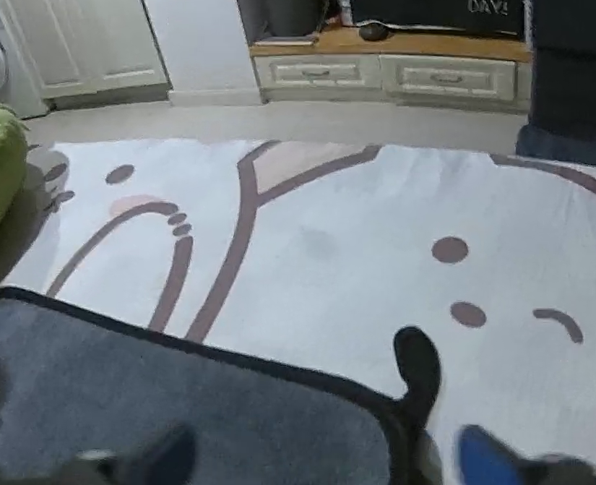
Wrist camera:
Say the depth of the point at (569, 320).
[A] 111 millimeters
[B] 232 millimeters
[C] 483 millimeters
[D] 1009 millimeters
B

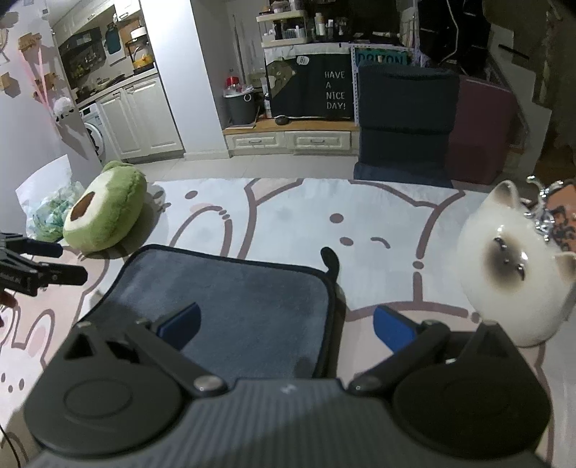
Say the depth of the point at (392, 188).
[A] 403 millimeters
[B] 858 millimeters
A

